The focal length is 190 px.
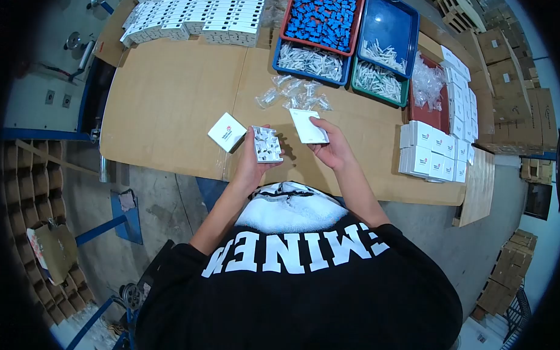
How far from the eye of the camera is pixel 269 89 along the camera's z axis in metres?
0.523

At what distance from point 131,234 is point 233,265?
1.675 meters

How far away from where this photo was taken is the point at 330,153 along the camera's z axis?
16.31 inches

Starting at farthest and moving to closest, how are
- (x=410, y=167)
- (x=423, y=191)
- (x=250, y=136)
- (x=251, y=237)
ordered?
(x=423, y=191) > (x=410, y=167) > (x=250, y=136) > (x=251, y=237)

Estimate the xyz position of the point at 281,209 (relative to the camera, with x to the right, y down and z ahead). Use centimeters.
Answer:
(0.2, 7.0, 37.5)

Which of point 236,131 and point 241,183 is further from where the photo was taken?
point 236,131

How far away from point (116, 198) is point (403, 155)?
6.787 ft

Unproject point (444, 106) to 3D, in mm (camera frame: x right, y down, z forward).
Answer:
(735, -302, 542)

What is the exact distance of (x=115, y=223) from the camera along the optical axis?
1.236 meters

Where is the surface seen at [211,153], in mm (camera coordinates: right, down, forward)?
(-209, -64, 536)

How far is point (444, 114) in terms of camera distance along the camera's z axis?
55.4 cm

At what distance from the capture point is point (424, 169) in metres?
0.487

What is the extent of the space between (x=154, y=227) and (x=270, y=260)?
1.451m

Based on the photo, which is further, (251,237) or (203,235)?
(203,235)

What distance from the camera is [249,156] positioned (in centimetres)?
39.4

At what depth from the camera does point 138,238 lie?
124.3 cm

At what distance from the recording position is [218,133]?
512mm

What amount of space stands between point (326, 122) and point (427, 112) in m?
0.572

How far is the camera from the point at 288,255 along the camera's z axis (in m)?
0.265

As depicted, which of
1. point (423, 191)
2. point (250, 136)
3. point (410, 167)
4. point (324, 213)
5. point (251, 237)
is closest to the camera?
point (251, 237)

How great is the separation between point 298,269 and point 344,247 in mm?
85

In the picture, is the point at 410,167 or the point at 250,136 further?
the point at 410,167

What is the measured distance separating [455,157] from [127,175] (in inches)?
83.17
